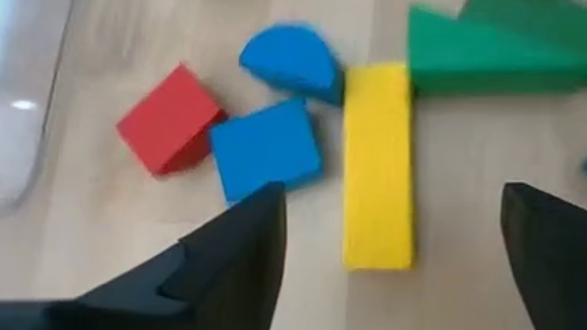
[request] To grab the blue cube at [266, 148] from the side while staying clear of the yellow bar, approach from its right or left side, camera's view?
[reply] left
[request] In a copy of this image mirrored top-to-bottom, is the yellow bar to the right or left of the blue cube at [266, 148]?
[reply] right
